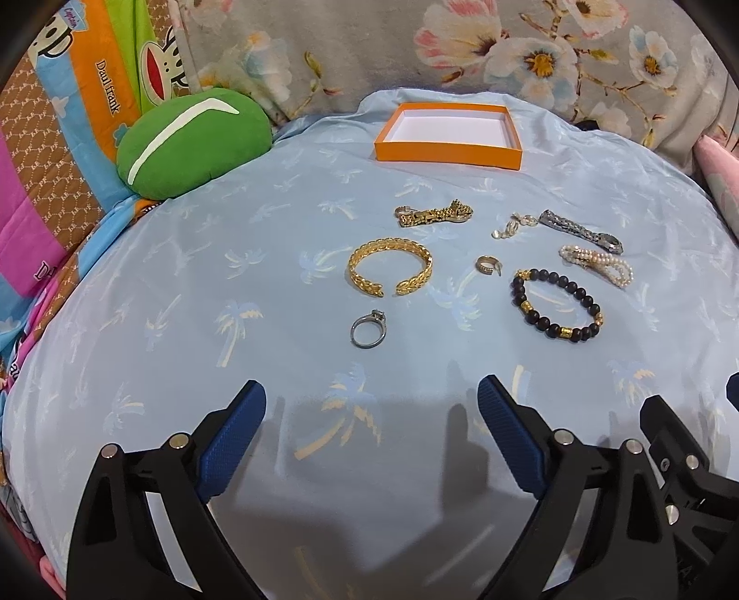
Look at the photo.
**Estimate how far from the lens the spot at [365, 432] is. In centimeters, please. Reply in plain English.**
Roughly 12.4 centimeters.

**closest to cam between the spot at [375, 525] and the spot at [352, 159]? Reply in plain English.**
The spot at [375, 525], by the look of it.

**Give the depth of the spot at [492, 459] relative to the camera. In centimeters, please. Reply in plain English.**
Approximately 10.5 centimeters.

**Which is farther away in this picture, the spot at [410, 519] or the spot at [190, 186]? Reply in plain English.**
The spot at [190, 186] is the more distant one.

**How far does the spot at [365, 432] sit from the spot at [190, 186], in centimeters? Reply in plain English.**
Straight line: 54.5 centimeters.

